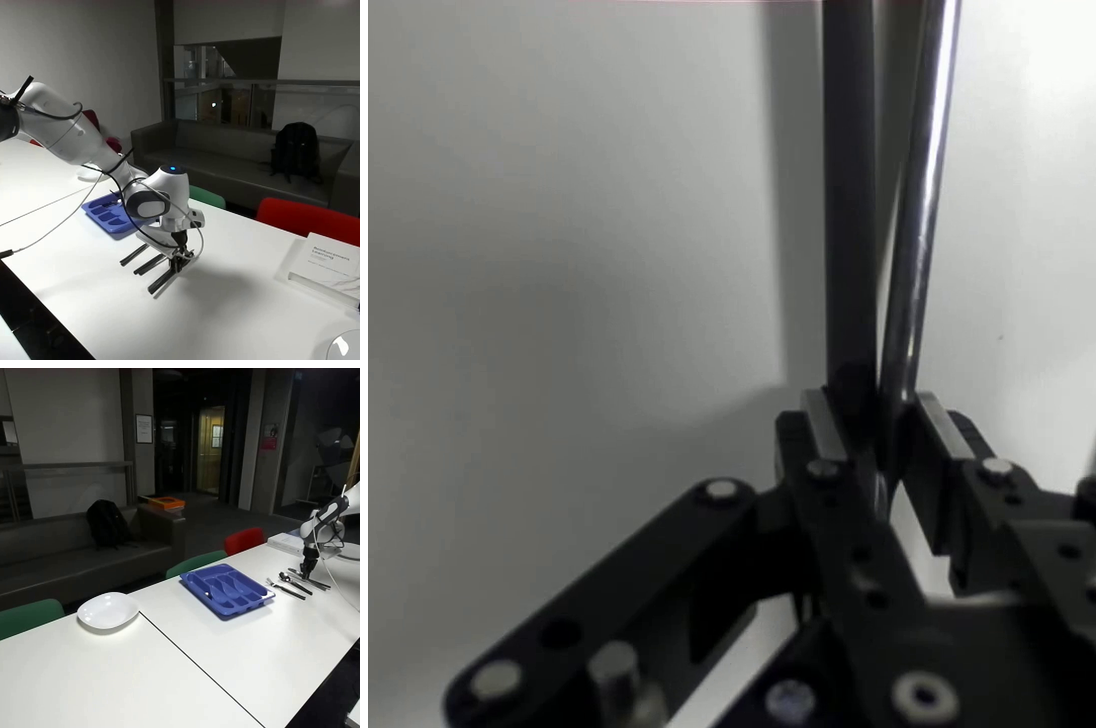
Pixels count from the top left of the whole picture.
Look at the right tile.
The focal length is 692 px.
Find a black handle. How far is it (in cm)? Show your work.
Pixel: (850, 203)
Edge pixels: (824, 203), (875, 203)
Size in the image = 875 - 824 = 51 px
Actual size ≈ 1.1 cm
Distance from the camera = focal length × actual size / size in the image = 692 × 1.1 / 51 = 14.9 cm
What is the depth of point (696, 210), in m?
0.16
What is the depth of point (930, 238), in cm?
15.3
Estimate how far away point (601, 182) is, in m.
0.16
